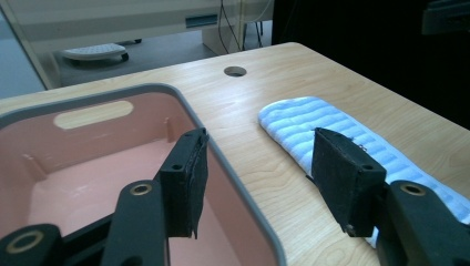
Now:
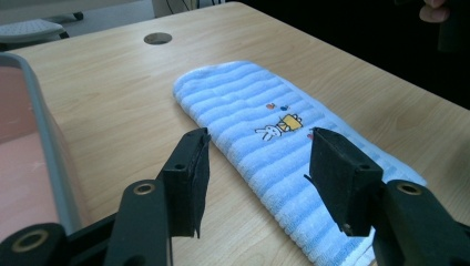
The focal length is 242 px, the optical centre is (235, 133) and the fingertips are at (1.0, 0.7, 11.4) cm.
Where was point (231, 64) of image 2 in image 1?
[303, 99]
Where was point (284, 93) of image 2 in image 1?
[349, 126]
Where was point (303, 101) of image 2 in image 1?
[366, 134]
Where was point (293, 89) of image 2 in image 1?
[356, 123]
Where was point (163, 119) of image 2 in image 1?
[251, 138]
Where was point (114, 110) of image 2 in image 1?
[212, 128]
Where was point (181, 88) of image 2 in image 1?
[267, 115]
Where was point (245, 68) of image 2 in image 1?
[315, 103]
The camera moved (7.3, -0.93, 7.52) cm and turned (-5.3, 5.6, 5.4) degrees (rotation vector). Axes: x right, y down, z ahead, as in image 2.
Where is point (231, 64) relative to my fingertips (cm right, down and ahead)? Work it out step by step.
In image 1: (303, 99)
Lens distortion: small
With the camera's turn undone = (303, 99) rotated by (5.3, -5.6, -5.4) degrees = (275, 72)
Parallax in x = 275 − 231 = 44 px
Pixels from centre = 275 − 235 = 40 px
Depth = (focal length × move right − pixels from centre × move ahead) ÷ parallax = (242 × 7.3 − 40 × 7.52) ÷ 44 = (1766.6 − 300.8) ÷ 44 = 1465.8 ÷ 44 = 33.3 cm
Right of the camera = (x − centre x) × depth ÷ focal length = (231 − 235) × 33.3 ÷ 242 = -0.6 cm
Down from the camera = (y − centre y) × depth ÷ focal length = (64 − 133) × 33.3 ÷ 242 = -9.5 cm
Offset = (right, down, depth) − fingertips = (-0.6, -9.5, 33.3) − (1.0, 0.7, 11.4) = (-1.6, -10.2, 21.9) cm
Between the fingers? no
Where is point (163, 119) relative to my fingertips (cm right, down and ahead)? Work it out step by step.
In image 1: (251, 138)
Lens distortion: small
With the camera's turn undone = (251, 138) rotated by (5.3, -5.6, -5.4) degrees = (227, 115)
Parallax in x = 227 − 163 = 64 px
Pixels from centre = 227 − 235 = -8 px
Depth = (focal length × move right − pixels from centre × move ahead) ÷ parallax = (242 × 7.3 − (-8) × 7.52) ÷ 64 = (1766.6 − (-60.16)) ÷ 64 = 1826.76 ÷ 64 = 28.5 cm
Right of the camera = (x − centre x) × depth ÷ focal length = (163 − 235) × 28.5 ÷ 242 = -8.5 cm
Down from the camera = (y − centre y) × depth ÷ focal length = (119 − 133) × 28.5 ÷ 242 = -1.6 cm
Offset = (right, down, depth) − fingertips = (-8.5, -1.6, 28.5) − (1.0, 0.7, 11.4) = (-9.5, -2.3, 17.1) cm
Between the fingers? no
